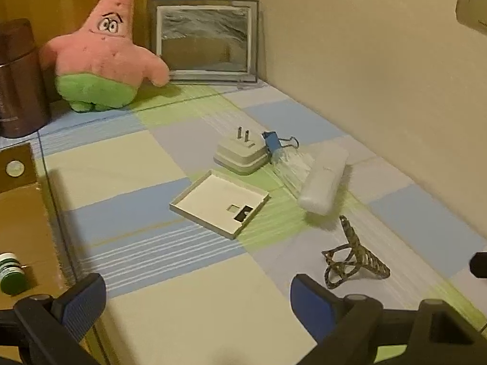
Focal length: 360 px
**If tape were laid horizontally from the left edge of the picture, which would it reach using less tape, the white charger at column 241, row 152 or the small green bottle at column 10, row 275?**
the small green bottle

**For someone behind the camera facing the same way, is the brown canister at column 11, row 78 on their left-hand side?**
yes

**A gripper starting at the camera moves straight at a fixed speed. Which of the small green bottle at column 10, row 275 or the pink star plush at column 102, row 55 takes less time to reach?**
the small green bottle

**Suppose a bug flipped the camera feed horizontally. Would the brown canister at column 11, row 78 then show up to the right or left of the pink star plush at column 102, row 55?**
right

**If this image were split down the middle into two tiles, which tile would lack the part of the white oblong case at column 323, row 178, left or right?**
left

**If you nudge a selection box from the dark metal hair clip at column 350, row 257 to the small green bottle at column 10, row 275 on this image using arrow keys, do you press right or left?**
left

